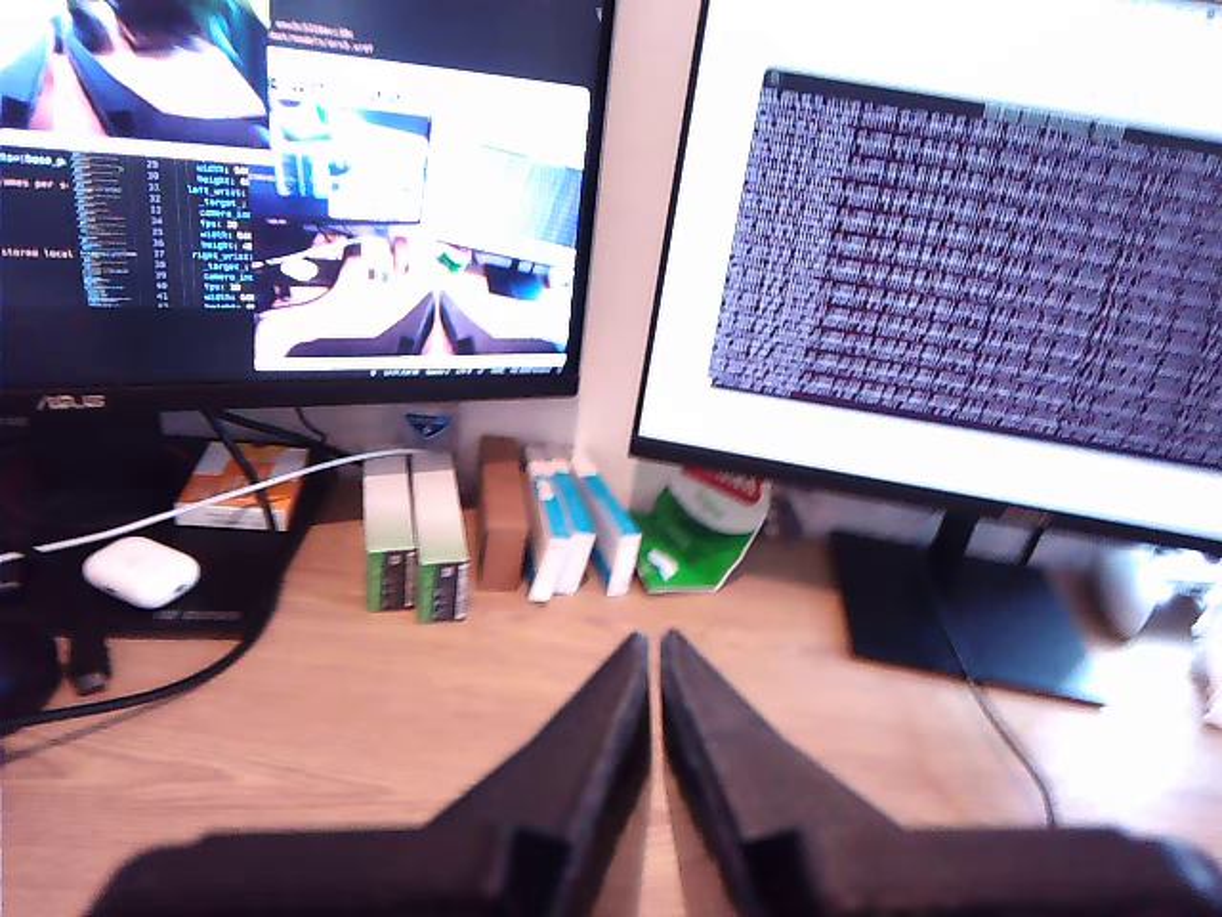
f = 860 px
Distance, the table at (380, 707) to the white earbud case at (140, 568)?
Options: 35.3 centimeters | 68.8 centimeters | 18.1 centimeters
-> 18.1 centimeters
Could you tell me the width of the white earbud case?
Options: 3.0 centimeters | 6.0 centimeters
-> 6.0 centimeters
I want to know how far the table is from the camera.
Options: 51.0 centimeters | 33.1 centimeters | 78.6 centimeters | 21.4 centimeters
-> 51.0 centimeters
